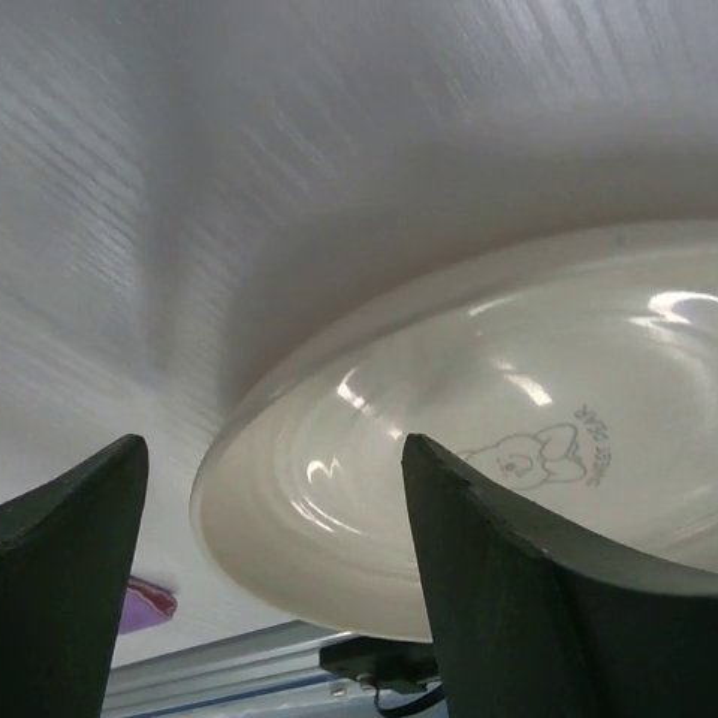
Measure the sideways offset of the plate seen at (590, 362) from the jaws. No need to be exact. Write numbers in words. Answer: Right by eighty millimetres.
tcp to the plate seen at (590, 362) along the approach axis, how far
No need to be exact. Write numbers in words. Answer: Fourteen millimetres.
